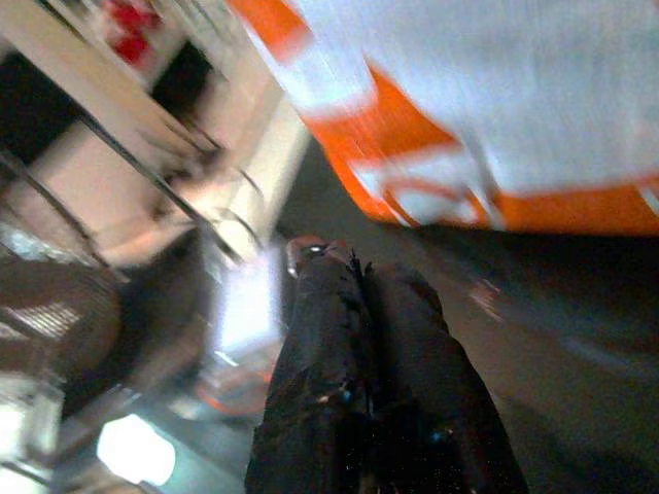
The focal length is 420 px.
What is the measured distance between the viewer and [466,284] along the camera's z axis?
0.186m

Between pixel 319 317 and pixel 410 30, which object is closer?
pixel 319 317

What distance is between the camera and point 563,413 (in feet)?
0.472

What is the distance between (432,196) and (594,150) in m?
0.075

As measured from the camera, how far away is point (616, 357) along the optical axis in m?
0.144

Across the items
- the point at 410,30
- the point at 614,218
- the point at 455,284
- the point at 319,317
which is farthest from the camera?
the point at 455,284

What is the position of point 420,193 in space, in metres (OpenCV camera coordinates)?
(0.041, -0.022, 0.187)

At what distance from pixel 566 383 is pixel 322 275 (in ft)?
0.388

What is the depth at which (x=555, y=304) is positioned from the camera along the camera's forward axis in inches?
6.38

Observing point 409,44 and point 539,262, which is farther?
point 539,262

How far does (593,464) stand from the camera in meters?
0.135

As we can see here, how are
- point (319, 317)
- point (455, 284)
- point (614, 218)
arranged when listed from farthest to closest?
point (455, 284) → point (614, 218) → point (319, 317)

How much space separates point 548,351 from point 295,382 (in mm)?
130

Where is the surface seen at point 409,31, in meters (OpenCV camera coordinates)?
(0.020, -0.053, 0.104)

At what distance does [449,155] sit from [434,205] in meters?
0.047

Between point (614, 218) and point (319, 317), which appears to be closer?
point (319, 317)

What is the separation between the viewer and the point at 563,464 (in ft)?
0.457

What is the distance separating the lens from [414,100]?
0.127 metres

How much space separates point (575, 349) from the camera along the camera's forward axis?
0.495ft

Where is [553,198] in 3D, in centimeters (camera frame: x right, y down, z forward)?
(7.8, -1.5, 14.4)

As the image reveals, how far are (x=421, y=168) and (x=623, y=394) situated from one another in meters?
0.104

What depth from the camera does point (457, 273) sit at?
19.0cm
